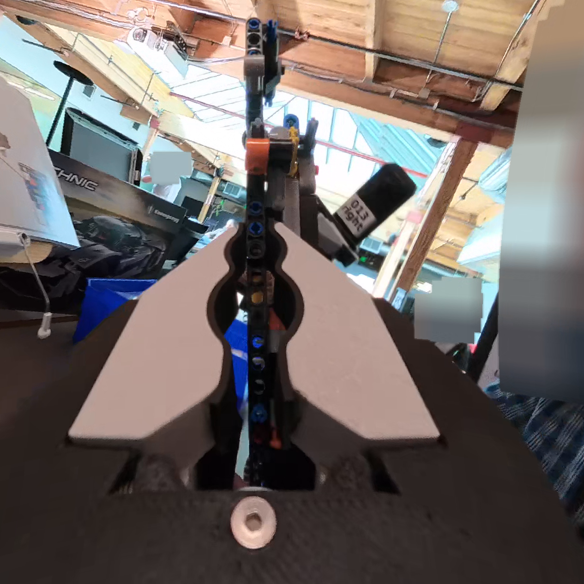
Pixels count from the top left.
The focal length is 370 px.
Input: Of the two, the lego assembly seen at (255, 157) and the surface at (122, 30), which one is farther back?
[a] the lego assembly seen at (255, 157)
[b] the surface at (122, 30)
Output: b
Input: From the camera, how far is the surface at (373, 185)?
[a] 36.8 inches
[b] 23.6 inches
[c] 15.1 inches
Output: c
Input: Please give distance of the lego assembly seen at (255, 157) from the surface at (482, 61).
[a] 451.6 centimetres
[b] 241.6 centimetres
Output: a
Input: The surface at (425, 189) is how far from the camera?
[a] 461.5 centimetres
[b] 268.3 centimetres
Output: a
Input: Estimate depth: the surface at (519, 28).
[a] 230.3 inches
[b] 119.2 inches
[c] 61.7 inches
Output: b
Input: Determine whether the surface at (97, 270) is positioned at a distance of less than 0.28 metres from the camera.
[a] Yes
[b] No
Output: b
